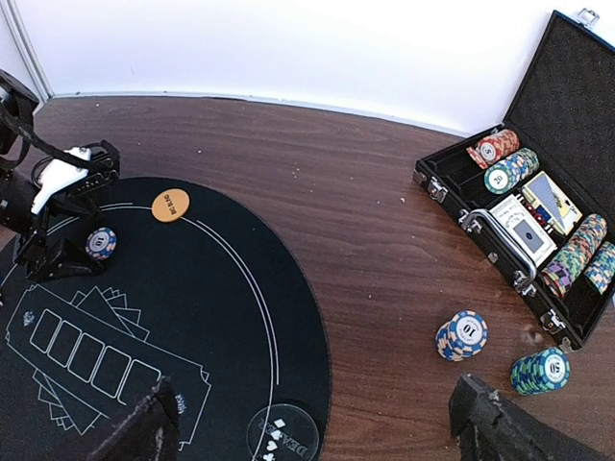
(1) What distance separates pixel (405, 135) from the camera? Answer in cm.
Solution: 46.2 cm.
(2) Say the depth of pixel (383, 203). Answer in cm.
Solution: 38.4 cm.
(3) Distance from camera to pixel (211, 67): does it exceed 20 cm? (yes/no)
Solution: Yes.
